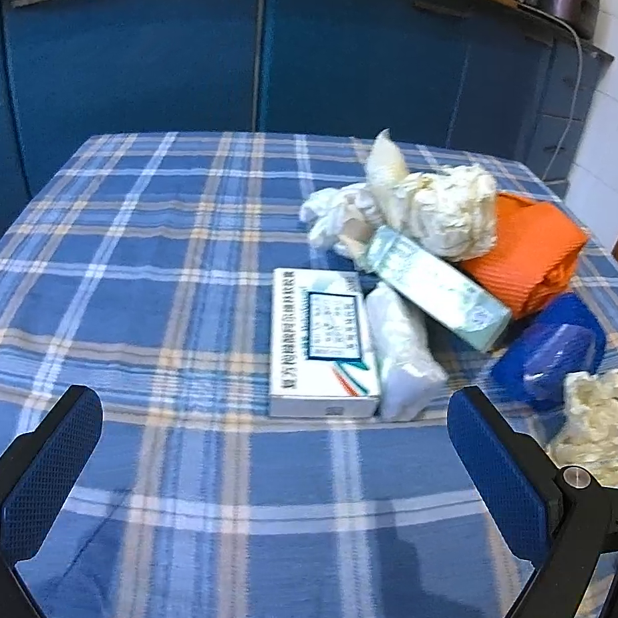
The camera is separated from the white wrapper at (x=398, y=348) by 182 millimeters.
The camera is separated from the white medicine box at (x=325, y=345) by 197 millimeters.
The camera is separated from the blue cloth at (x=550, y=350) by 172 millimeters.
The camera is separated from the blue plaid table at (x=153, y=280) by 254 millimeters.
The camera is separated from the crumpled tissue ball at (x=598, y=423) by 141 millimeters.
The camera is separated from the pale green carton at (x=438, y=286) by 193 millimeters.
